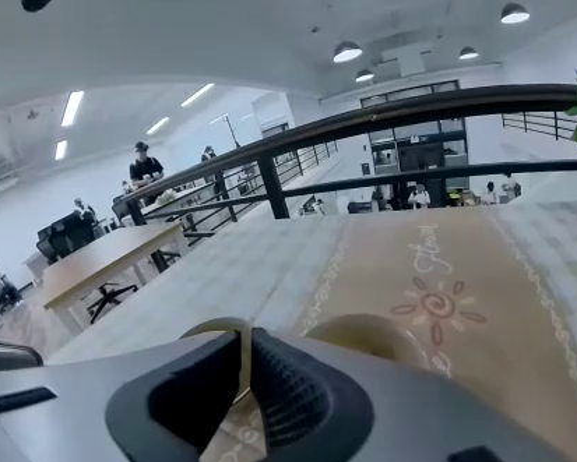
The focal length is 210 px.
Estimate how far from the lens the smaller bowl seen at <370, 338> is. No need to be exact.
~20 cm
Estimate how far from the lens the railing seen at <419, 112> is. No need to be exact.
~52 cm
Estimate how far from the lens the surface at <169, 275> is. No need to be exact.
~49 cm
